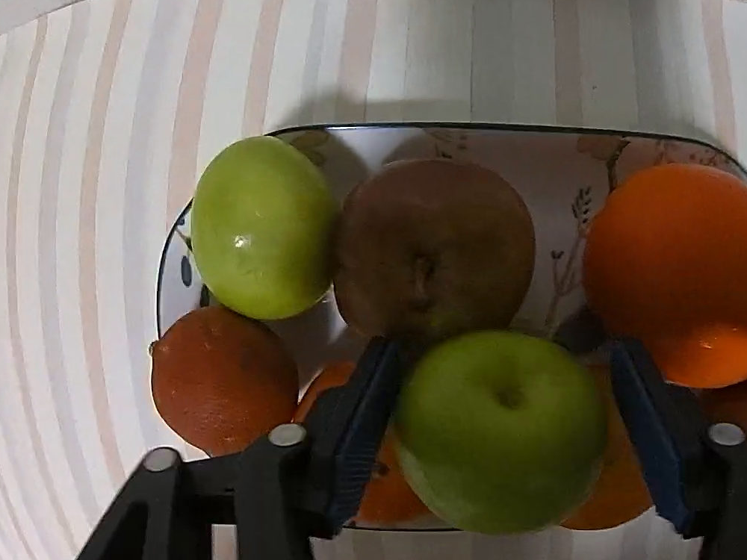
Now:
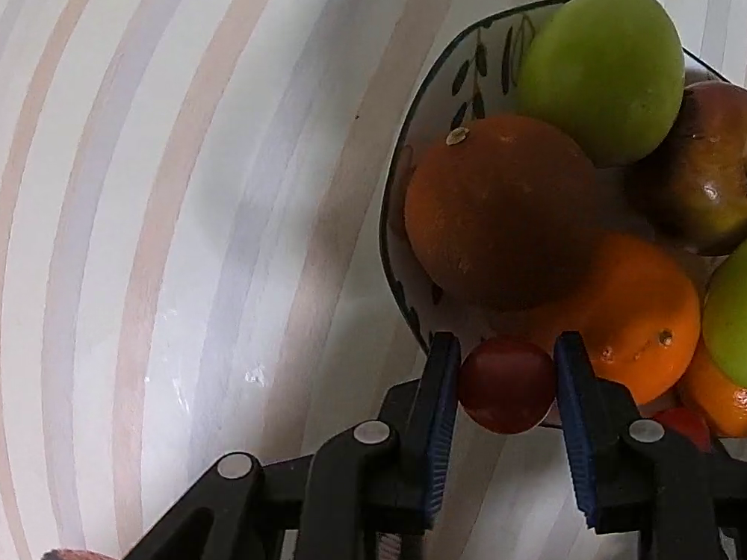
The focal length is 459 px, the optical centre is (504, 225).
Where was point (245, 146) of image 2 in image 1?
[120, 349]
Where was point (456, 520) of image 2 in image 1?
out of view
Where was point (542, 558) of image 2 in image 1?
out of view
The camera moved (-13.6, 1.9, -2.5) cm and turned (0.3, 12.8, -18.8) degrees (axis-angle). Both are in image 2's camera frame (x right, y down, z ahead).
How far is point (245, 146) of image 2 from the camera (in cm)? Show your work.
Same point in image 1: (120, 349)
Lens distortion: too large to triangulate
Estimated depth ≈ 13.6 cm
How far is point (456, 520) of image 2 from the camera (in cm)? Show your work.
Same point in image 1: out of view, so can't triangulate
Estimated depth ≈ 16.8 cm
